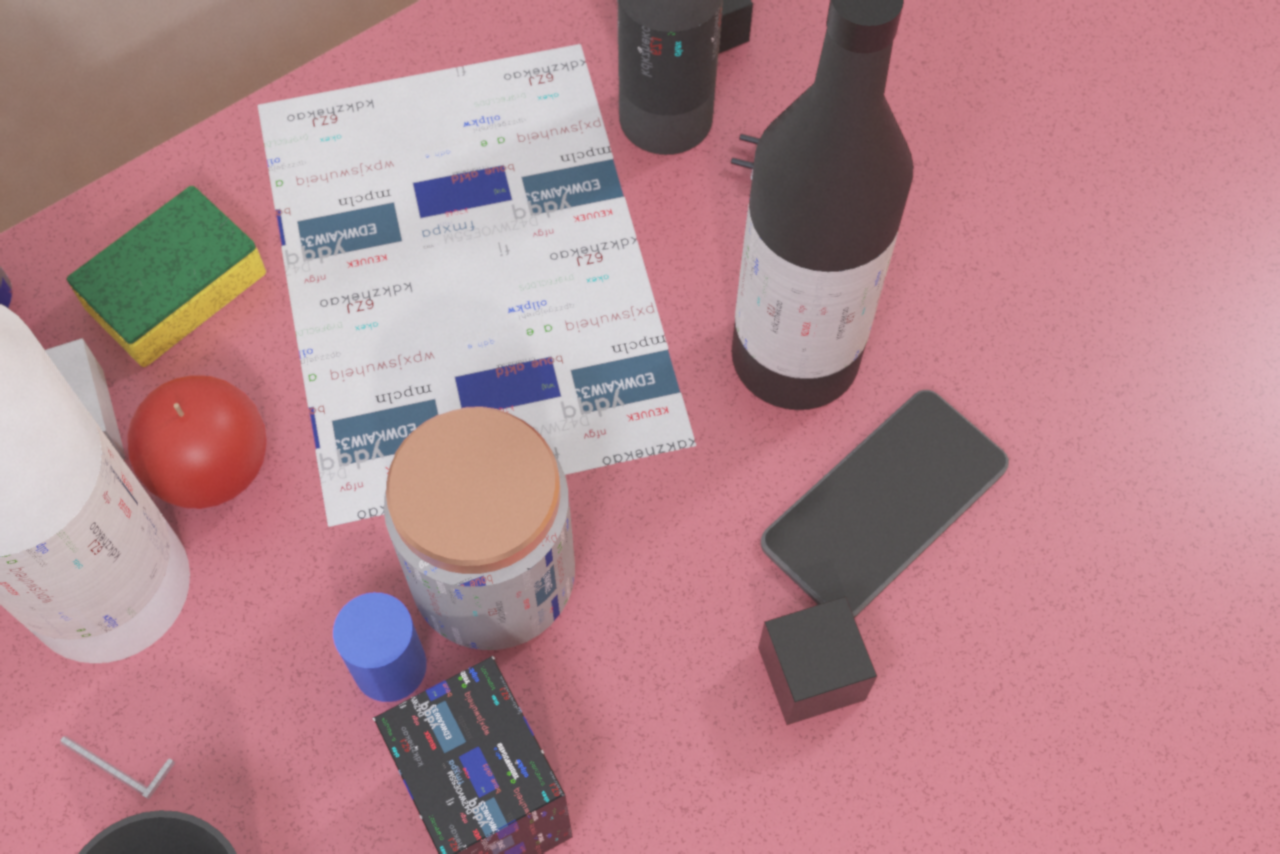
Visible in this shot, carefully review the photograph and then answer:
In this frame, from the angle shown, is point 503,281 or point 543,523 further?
point 503,281

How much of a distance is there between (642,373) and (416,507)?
0.213 meters

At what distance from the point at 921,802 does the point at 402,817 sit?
0.867 feet

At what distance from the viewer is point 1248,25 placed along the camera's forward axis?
1004 mm

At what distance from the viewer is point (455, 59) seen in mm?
988

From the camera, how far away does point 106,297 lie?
86.9cm

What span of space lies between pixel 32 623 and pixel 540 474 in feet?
0.875

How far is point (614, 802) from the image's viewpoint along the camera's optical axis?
2.557 ft

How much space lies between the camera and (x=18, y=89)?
1.255 metres

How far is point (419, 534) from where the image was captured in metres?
0.711

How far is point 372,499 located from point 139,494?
0.459 feet

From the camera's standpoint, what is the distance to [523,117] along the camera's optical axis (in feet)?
3.175

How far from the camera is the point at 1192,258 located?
3.033 feet

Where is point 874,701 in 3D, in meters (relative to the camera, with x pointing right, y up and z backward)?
(0.123, -0.144, -0.803)

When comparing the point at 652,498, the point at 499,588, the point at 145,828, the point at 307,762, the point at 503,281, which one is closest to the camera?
the point at 145,828

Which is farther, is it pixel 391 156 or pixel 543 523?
pixel 391 156

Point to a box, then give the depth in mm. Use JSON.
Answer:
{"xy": [476, 767], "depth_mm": 688}

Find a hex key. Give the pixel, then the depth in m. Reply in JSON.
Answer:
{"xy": [118, 772], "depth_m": 0.781}

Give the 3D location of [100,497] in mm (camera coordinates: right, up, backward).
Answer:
(-245, -32, -695)
